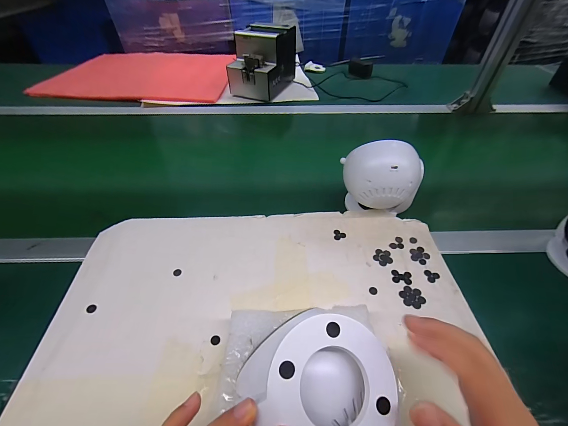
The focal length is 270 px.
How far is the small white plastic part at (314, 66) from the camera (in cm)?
91.4
